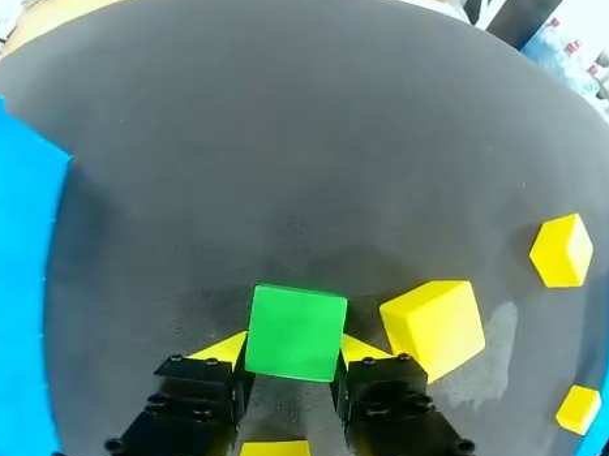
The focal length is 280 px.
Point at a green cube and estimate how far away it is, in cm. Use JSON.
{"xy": [295, 334], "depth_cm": 8.9}
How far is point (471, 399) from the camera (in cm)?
10.3
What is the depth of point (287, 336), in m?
0.089
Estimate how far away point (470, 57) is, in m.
0.134
